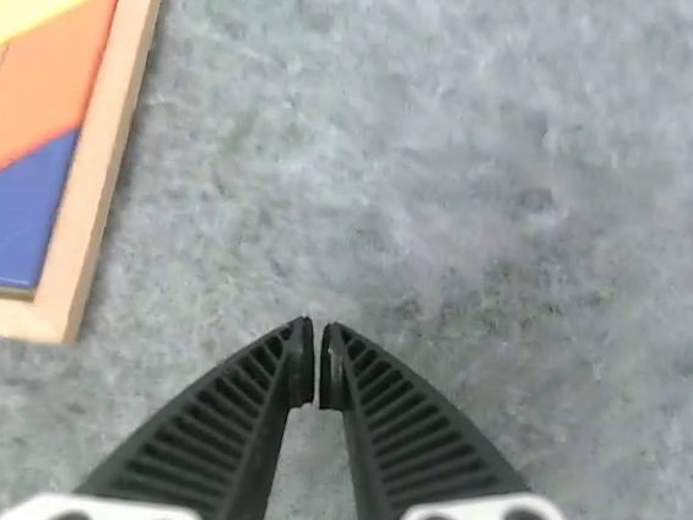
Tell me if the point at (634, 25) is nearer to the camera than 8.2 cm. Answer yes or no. No.
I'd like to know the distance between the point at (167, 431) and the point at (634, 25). 21.3 cm.
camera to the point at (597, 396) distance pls 17.0 cm.
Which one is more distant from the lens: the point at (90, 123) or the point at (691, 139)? The point at (691, 139).
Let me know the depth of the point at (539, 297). 17.6 cm.
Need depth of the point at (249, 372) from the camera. 11.2 cm.
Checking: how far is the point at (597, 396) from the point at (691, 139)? 10.1 cm.
